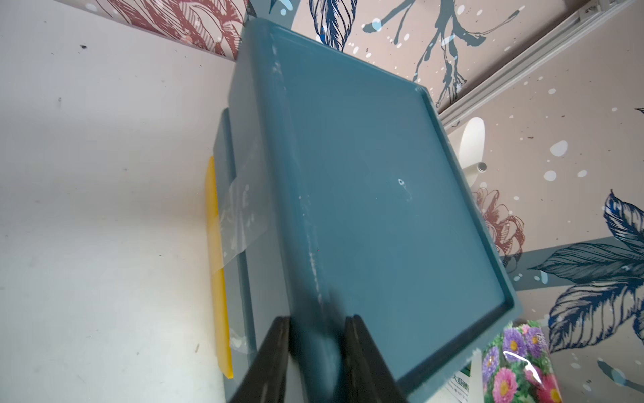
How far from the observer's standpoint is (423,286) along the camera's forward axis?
0.135 meters

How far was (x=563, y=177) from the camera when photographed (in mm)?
541

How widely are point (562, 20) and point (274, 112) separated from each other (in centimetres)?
81.3

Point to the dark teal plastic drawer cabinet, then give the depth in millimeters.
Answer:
(365, 192), 137 millimeters

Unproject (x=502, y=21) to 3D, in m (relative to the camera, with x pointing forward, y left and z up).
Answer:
(0.533, -0.438, 0.389)

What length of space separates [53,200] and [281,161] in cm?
27.8

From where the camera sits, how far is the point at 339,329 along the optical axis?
91 mm

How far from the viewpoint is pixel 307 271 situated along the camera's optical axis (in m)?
0.090

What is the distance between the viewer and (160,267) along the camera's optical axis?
0.252 meters

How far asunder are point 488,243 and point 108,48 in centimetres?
50.4

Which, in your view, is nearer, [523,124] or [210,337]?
[210,337]

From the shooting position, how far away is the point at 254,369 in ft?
0.217

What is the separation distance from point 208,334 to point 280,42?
27.8 centimetres

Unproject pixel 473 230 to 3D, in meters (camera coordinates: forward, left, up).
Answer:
(0.191, -0.132, -0.027)

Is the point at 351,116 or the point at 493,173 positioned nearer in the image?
the point at 351,116

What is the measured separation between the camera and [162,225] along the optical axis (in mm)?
268

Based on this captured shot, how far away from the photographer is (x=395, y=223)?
0.465ft

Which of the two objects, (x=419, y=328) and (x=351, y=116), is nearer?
(x=419, y=328)
